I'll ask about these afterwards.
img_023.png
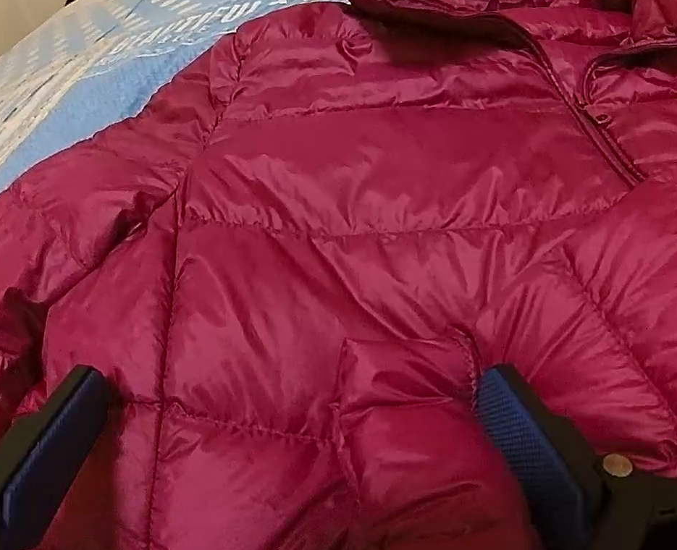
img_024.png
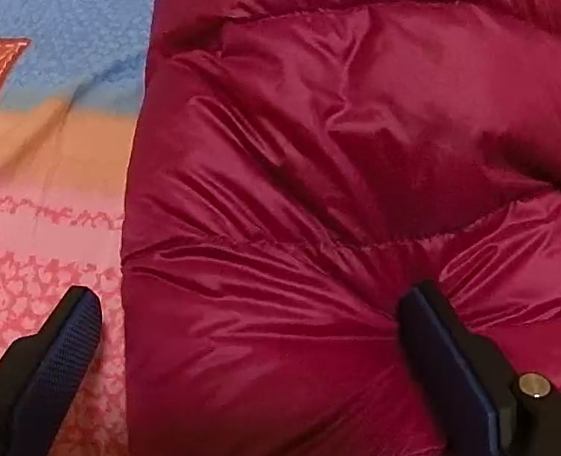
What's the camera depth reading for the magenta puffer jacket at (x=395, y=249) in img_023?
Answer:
11.8 cm
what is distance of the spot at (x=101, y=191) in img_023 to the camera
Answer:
14.9 cm
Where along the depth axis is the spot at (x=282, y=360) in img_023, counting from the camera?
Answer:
10.2 cm
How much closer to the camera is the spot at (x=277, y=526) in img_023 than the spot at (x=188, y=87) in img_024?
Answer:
4.2 cm
